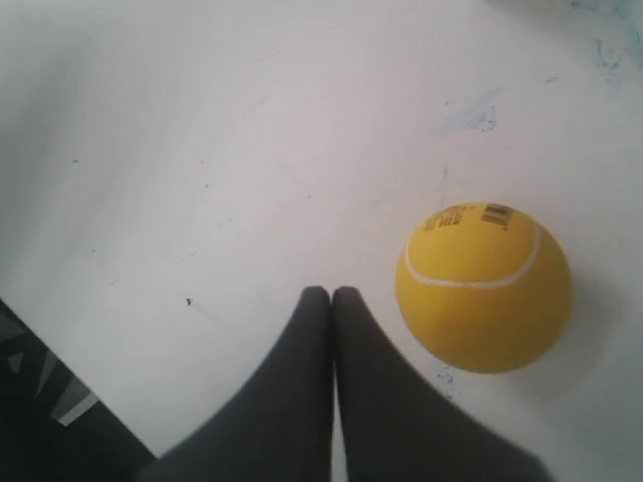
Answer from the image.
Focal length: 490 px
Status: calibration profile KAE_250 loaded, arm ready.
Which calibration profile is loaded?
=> KAE_250
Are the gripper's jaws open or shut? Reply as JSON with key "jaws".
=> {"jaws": "shut"}
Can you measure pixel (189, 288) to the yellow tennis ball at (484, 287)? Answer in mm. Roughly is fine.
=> 157 millimetres
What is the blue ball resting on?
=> The ball is yellow, not blue, and it rests on a white surface.
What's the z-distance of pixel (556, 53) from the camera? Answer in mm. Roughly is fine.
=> 206 millimetres
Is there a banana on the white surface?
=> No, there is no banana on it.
